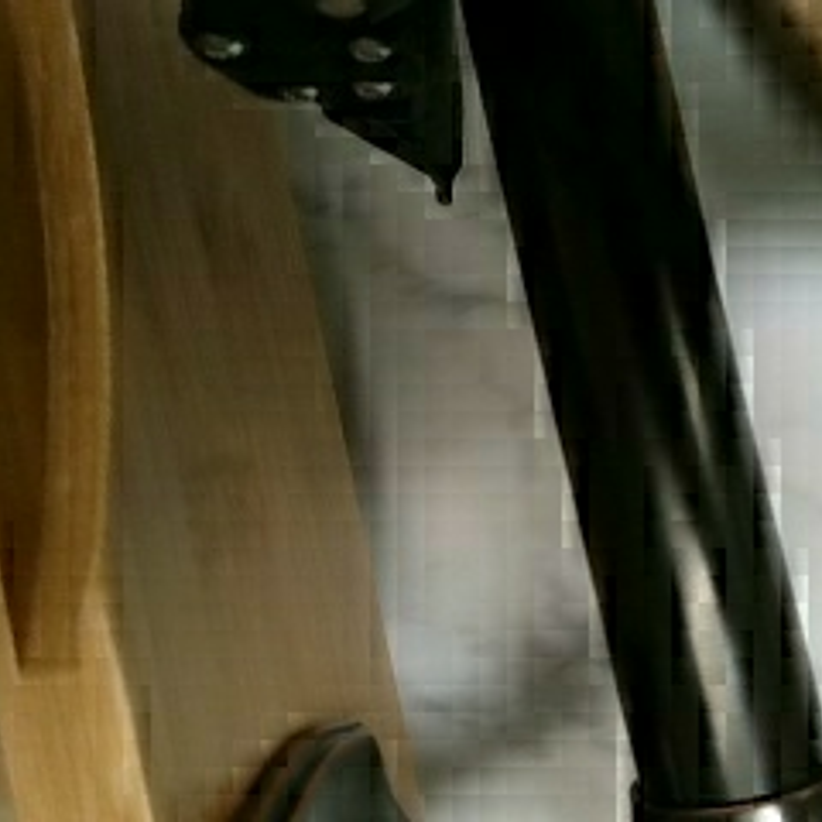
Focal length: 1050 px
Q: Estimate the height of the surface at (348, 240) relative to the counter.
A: 0.000 metres
